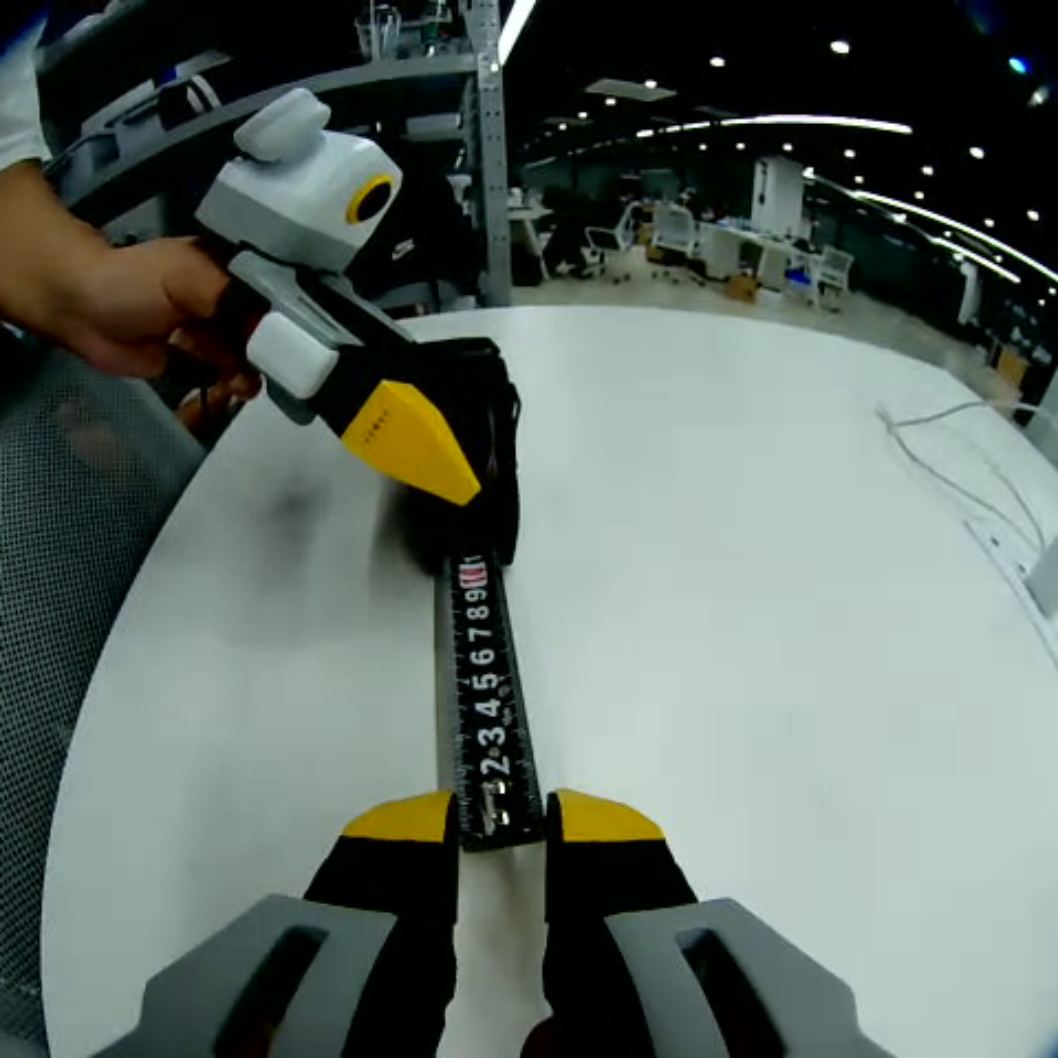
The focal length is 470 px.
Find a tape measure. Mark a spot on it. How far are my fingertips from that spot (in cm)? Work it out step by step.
Where the fingertips would meet: at (516, 773), depth ≈ 12.5 cm
Tape measure: at (481, 688), depth ≈ 13.4 cm
Ahead = object depth − fingertip depth = 13.4 − 12.5 = 0.9 cm
Right of the fingertips ≈ -1.0 cm
Down from the fingertips ≈ -2.4 cm
Straight-line distance = √(ahead² + right² + down²) = √(0.9² + (-1.0)² + (-2.4)²) = 2.8 cm
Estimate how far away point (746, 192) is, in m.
3.26
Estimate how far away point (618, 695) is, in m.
0.16
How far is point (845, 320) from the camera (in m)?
2.79
